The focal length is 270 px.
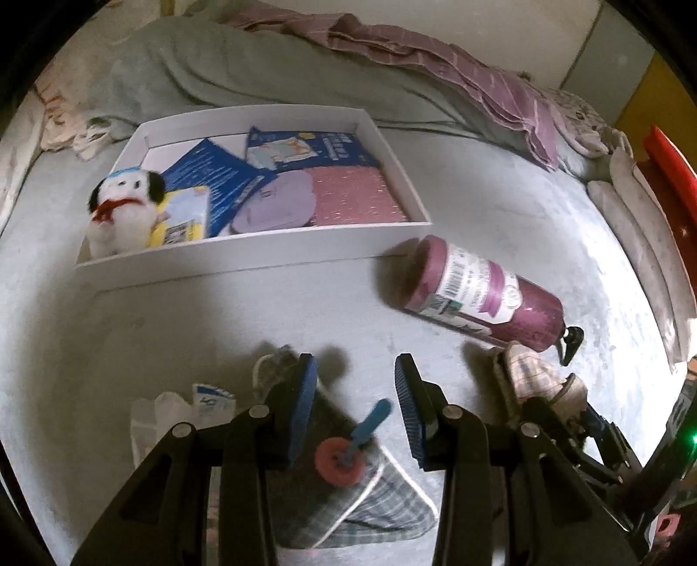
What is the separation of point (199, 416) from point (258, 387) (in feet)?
0.141

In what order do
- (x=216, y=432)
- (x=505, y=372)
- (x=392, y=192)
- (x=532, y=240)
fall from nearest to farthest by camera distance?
(x=216, y=432) < (x=505, y=372) < (x=392, y=192) < (x=532, y=240)

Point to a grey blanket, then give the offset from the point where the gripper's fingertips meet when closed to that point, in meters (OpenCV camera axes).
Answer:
[262, 74], offset (-0.113, -0.303, 0.103)

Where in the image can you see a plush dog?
(122, 209)

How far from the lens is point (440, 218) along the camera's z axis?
0.253m

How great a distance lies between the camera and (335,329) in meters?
0.172

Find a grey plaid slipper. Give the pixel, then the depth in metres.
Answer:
(375, 501), 0.095 metres

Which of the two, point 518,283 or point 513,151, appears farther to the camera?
point 513,151

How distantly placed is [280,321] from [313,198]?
0.294 ft

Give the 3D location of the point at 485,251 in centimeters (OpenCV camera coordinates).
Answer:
(13.4, -4.1, 24.7)

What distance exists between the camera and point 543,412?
0.129 metres

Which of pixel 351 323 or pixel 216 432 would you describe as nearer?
pixel 216 432

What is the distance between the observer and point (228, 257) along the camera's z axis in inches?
6.20

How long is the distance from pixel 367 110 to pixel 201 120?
215 millimetres

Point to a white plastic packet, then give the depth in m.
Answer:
(174, 414), 0.119 m

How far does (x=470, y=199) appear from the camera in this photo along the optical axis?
0.288 meters

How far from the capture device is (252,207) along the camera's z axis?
0.576ft

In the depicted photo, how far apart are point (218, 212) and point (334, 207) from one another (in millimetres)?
92

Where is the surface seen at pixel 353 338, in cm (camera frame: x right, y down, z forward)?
(-0.1, 3.1, 17.2)

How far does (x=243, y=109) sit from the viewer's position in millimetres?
221

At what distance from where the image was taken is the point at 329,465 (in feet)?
0.313

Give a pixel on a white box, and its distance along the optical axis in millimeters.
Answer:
(244,257), 162 millimeters
